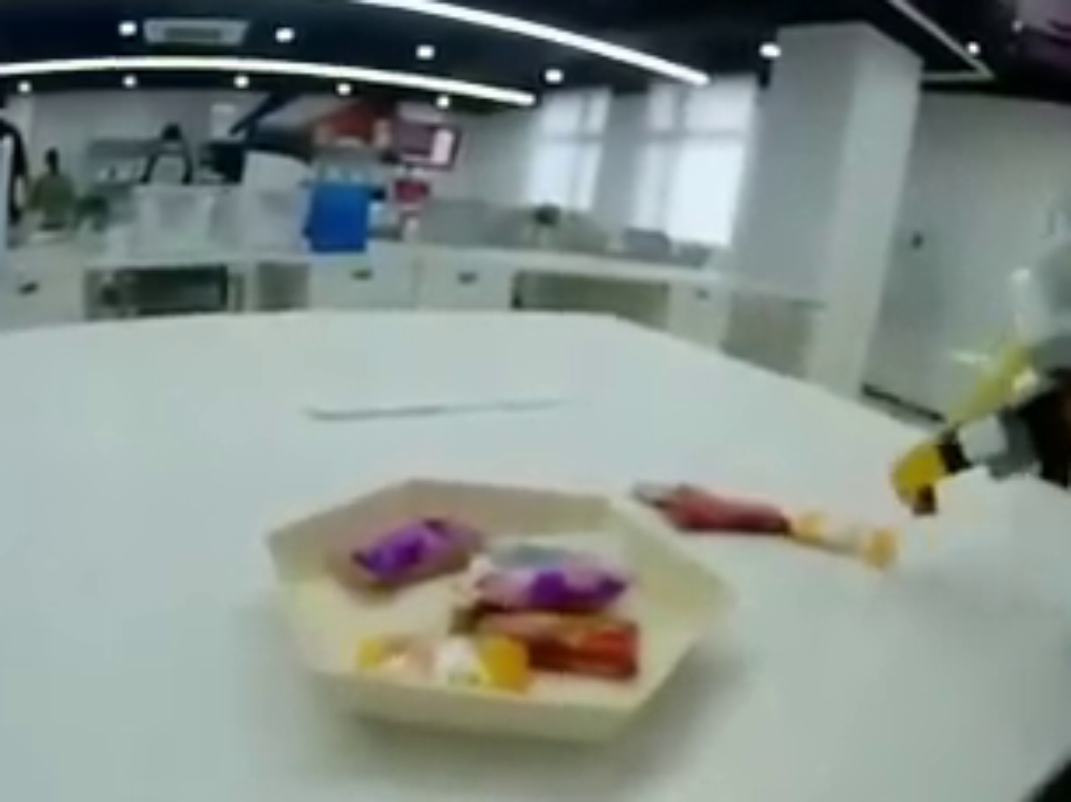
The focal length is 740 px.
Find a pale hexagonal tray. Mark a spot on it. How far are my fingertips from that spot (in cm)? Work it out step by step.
Where the fingertips would meet: pixel (628, 798), depth: about 12.4 cm
Pale hexagonal tray: pixel (677, 597), depth: about 36.9 cm
Ahead = object depth - fingertip depth = 36.9 - 12.4 = 24.5 cm
Right of the fingertips: about 2.0 cm
Down from the fingertips: about -0.8 cm
Distance = sqrt(ahead^2 + right^2 + down^2) = sqrt(24.5^2 + 2.0^2 + (-0.8)^2) = 24.6 cm
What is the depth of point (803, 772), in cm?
27.7
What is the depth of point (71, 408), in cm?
52.8
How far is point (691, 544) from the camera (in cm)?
47.1
